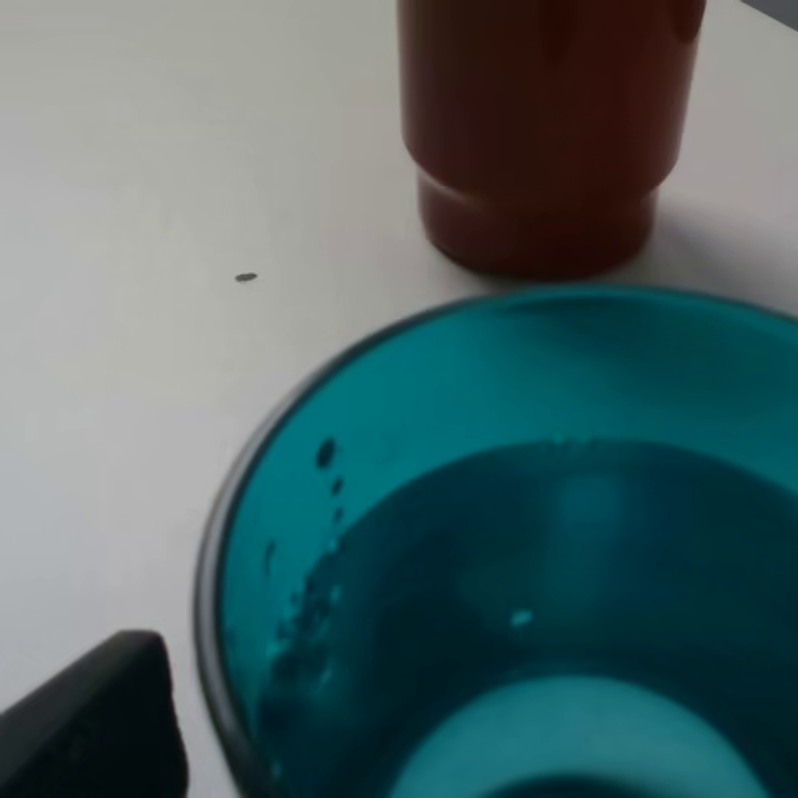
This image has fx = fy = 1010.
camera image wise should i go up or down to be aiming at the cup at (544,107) up
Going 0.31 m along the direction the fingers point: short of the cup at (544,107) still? No.
